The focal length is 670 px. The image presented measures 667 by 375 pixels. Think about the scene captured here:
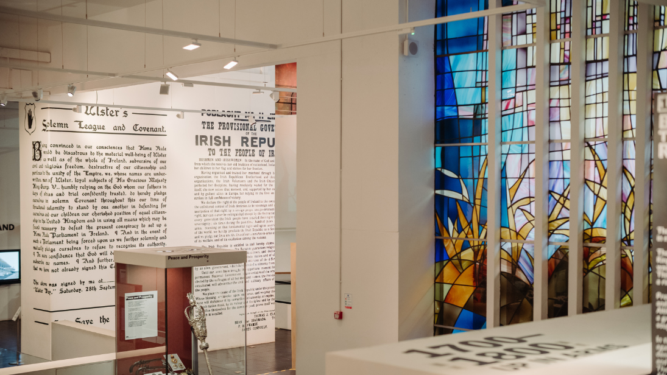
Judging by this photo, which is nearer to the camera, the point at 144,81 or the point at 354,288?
the point at 354,288

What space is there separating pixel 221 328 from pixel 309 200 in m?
2.08

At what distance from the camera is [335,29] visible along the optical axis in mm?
8023

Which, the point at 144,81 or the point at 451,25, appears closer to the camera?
the point at 451,25

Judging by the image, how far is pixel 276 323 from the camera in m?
13.6

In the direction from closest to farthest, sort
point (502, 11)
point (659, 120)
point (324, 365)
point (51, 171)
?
point (659, 120), point (502, 11), point (324, 365), point (51, 171)

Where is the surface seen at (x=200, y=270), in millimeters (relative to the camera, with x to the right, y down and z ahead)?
(-1401, 877, 7047)

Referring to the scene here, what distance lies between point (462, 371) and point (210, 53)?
7.93m

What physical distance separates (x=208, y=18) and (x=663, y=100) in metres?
7.78

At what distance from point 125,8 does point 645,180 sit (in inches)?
334

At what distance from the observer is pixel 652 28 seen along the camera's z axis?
6.20 m

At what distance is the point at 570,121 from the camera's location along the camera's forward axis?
22.0ft

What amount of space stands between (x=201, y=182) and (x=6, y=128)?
4.77 metres

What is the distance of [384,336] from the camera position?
297 inches

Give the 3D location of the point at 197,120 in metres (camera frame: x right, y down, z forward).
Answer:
(-2.39, -1.18, 11.74)

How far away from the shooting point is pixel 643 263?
6117 mm

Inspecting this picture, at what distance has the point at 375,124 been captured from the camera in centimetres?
768

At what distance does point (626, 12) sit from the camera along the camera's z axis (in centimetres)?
643

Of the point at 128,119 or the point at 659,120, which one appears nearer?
the point at 659,120

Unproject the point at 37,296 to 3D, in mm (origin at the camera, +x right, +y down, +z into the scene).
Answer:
(-4914, 1815, 11086)

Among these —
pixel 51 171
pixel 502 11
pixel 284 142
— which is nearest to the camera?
pixel 502 11

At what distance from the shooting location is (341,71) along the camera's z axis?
8.05 metres

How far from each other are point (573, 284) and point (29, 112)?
29.7ft
